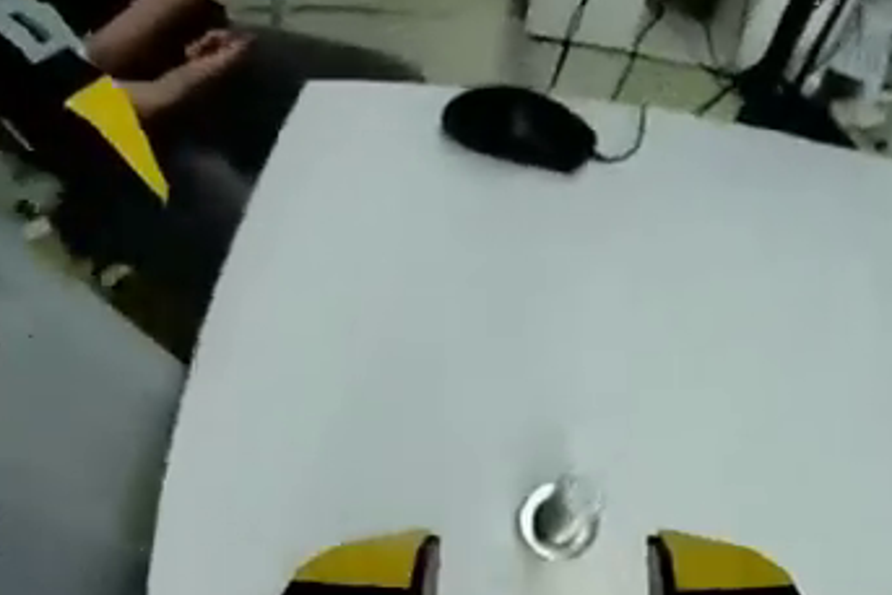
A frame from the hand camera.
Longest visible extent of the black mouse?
About 11.2 centimeters
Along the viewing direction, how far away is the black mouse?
About 37.3 centimeters
